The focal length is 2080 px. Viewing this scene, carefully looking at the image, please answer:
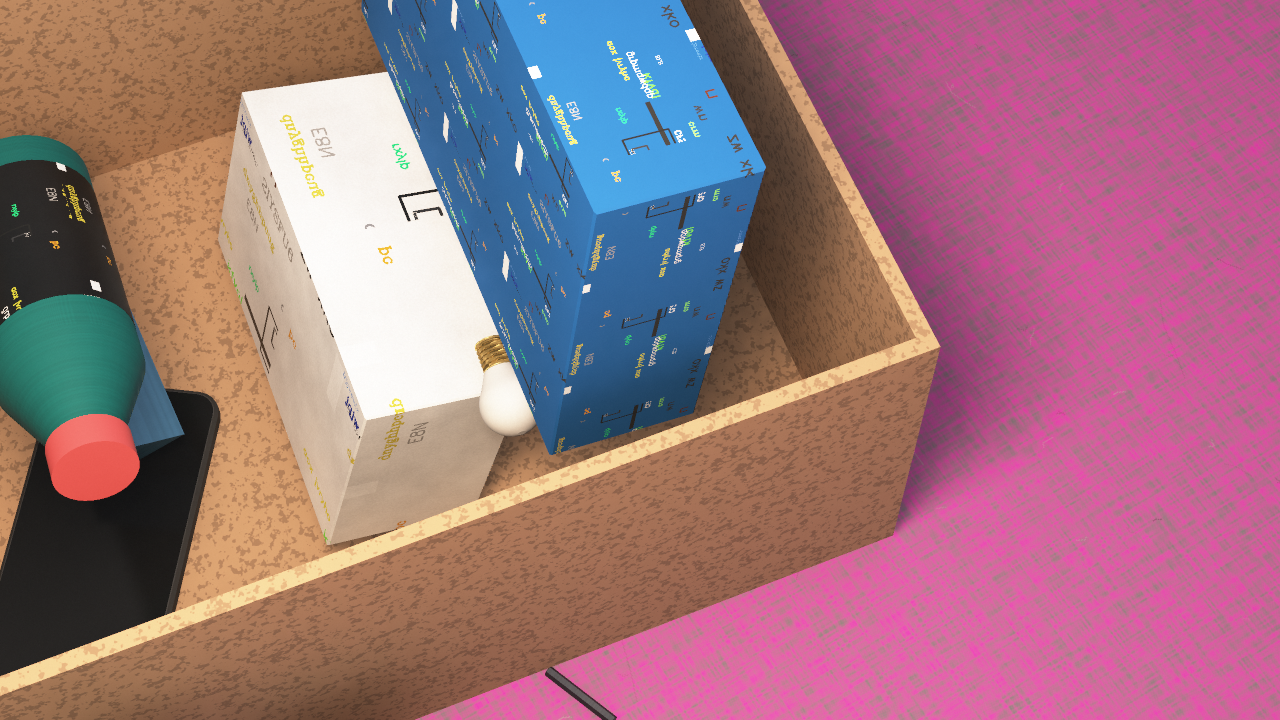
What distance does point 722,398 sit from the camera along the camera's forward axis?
0.89 meters

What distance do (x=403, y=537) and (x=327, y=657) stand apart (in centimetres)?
8.0

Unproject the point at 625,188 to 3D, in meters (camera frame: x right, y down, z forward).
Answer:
(-0.004, -0.052, 0.627)

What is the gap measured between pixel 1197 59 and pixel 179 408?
0.49 meters

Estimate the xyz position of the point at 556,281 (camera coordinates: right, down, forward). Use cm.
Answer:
(-2.7, -2.6, 68.0)

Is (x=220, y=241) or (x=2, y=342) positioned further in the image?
(x=220, y=241)

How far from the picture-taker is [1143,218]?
0.93 m

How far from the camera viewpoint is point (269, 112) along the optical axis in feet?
2.70

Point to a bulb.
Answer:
(501, 391)

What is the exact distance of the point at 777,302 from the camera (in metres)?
0.89

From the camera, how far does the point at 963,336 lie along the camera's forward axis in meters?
0.90

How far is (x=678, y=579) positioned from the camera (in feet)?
2.65

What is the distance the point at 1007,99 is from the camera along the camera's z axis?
959 mm

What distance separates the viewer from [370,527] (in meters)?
0.84

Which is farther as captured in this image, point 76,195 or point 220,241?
point 220,241

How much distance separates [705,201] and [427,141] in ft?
0.63

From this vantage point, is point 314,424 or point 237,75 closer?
point 314,424

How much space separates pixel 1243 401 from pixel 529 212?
0.36 meters
